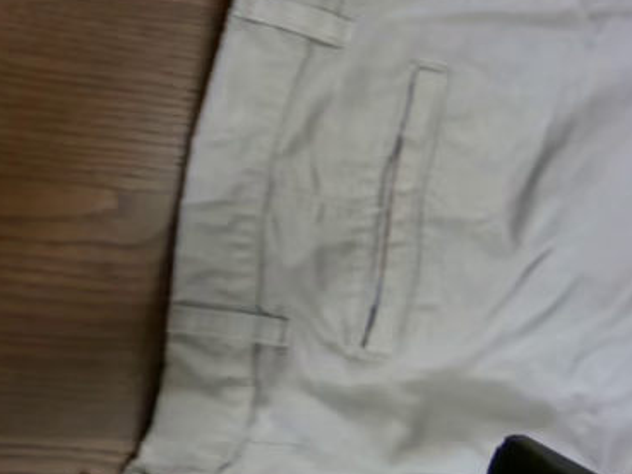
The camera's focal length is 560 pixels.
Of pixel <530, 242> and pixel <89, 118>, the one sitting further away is pixel <530, 242>.
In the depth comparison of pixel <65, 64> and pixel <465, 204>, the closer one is pixel <65, 64>.
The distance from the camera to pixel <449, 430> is 31.3 centimetres.
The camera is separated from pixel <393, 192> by 29.3 centimetres.
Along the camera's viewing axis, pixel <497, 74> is 30.4 centimetres out.
